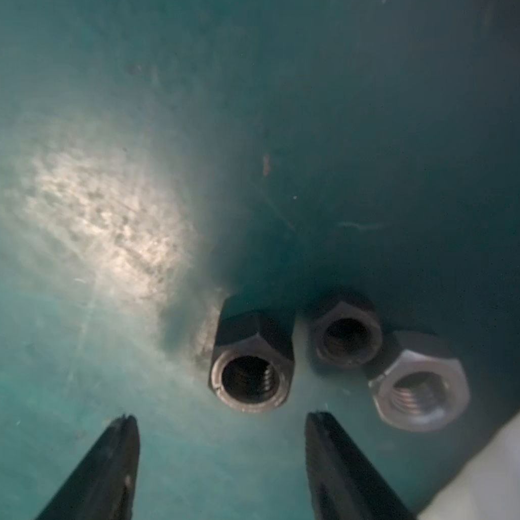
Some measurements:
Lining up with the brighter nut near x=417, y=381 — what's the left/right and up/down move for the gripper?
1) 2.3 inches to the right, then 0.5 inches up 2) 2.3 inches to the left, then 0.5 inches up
1

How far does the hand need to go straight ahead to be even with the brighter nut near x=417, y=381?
0.4 inches

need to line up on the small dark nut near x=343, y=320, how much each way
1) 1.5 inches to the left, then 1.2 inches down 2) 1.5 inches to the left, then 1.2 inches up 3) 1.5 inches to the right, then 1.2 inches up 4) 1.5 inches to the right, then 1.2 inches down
3

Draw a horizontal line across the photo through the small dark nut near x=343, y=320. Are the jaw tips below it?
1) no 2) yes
2

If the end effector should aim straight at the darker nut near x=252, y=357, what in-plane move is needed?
0.5 inches to the right, then 0.7 inches up

